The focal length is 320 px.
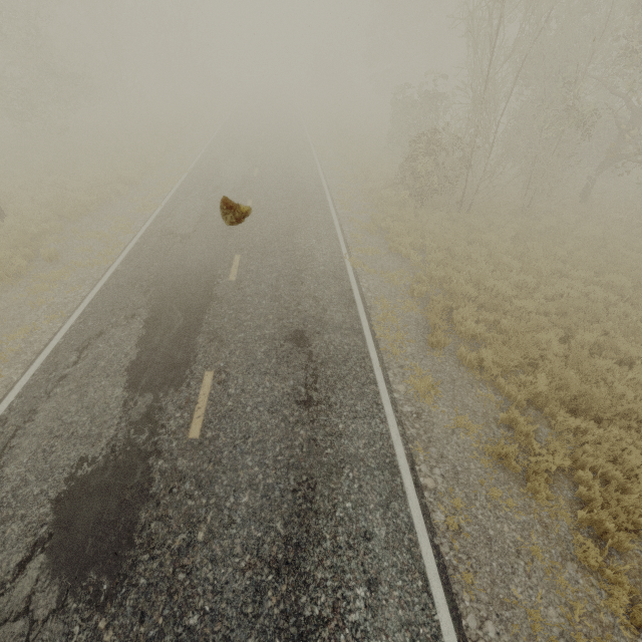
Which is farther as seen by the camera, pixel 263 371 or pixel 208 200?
pixel 208 200

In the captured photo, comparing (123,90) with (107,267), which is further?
(123,90)

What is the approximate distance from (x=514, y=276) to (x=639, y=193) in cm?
1614

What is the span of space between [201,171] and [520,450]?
18.5 m

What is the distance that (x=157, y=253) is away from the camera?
34.1 feet

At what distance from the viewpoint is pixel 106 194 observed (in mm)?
14336

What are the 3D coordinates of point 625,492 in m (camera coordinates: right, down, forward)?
(5.38, 3.02, 5.67)

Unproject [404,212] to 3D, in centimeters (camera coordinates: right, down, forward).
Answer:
(351, -456, 1345)

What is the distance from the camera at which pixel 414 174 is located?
17.0m

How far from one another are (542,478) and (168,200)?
15661 mm

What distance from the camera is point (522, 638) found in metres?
4.09

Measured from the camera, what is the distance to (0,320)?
7.93m

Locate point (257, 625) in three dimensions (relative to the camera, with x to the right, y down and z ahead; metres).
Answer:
(-0.76, 3.64, 3.83)

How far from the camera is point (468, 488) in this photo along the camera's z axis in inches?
216

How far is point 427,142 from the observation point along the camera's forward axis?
14.6 meters

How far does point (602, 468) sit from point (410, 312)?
16.8ft

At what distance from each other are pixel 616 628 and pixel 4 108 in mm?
28710

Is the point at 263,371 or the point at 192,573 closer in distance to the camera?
the point at 192,573

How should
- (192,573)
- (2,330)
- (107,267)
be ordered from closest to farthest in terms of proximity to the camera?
(192,573) → (2,330) → (107,267)

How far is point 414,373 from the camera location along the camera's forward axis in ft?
24.3

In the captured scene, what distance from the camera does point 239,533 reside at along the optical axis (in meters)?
4.54

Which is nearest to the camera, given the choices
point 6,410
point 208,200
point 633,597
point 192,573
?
point 192,573

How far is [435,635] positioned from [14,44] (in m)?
27.2
